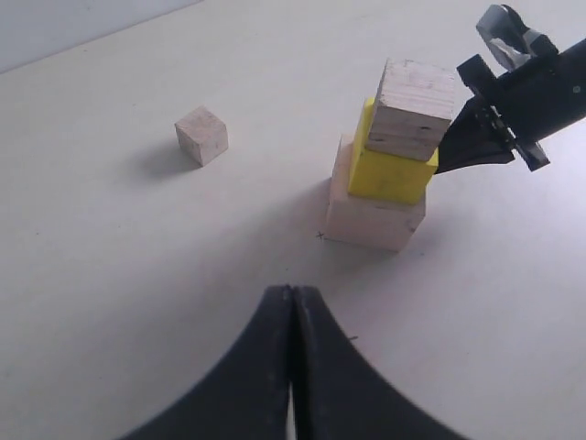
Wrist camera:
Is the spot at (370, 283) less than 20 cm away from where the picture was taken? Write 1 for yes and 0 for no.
0
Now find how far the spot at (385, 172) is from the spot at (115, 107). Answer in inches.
13.3 in.
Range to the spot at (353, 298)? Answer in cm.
43.3 cm.
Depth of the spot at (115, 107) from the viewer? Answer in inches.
20.9 in.
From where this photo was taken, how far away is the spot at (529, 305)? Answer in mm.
442 mm.
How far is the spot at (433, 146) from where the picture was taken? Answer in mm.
328 mm.
